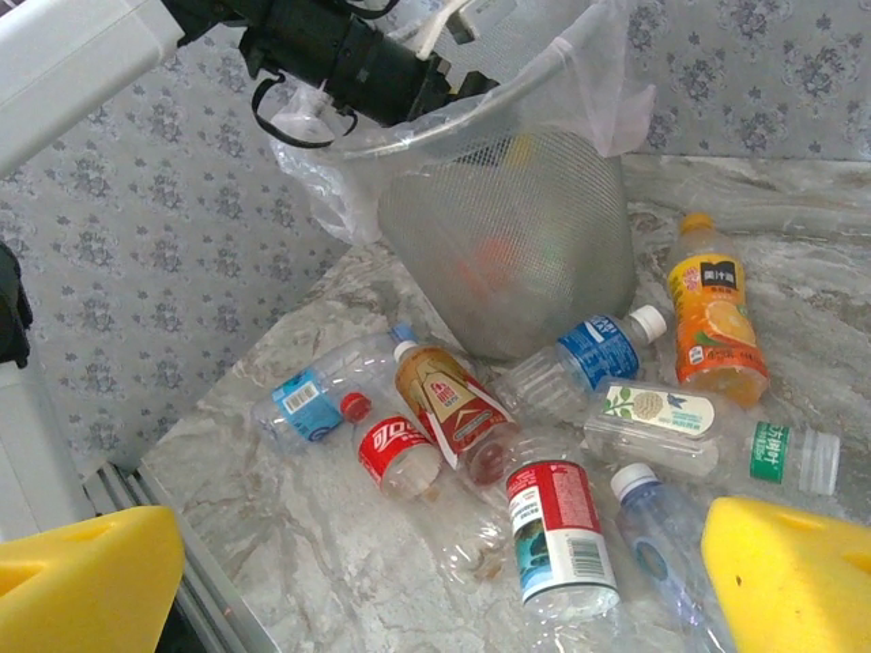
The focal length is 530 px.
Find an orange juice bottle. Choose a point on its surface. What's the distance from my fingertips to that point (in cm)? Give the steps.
Where the fingertips would meet: pixel (443, 528), depth ≈ 9.3 cm
Orange juice bottle: pixel (715, 320), depth ≈ 41.7 cm
Forward = object depth - fingertip depth = 41.7 - 9.3 = 32.4 cm
Right of the fingertips ≈ 21.8 cm
Down from the fingertips ≈ -4.1 cm
Straight-line distance = sqrt(forward^2 + right^2 + down^2) = sqrt(32.4^2 + 21.8^2 + (-4.1)^2) = 39.3 cm
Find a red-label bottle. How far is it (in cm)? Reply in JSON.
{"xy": [561, 538], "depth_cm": 35.1}
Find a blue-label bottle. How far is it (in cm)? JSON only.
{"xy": [592, 357], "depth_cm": 44.5}
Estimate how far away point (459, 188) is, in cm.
37.8
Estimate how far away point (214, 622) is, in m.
0.497
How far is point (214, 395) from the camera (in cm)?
74.1
